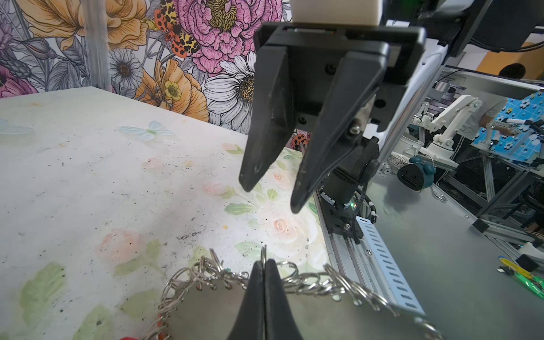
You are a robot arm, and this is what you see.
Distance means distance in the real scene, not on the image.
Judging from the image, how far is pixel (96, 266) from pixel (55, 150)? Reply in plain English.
Straight line: 25.0cm.
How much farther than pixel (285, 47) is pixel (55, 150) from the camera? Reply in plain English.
About 21.3cm.
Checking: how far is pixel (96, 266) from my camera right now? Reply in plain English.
Somewhere near 20.2cm.
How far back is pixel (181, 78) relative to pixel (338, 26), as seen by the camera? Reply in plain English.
Roughly 54.1cm.
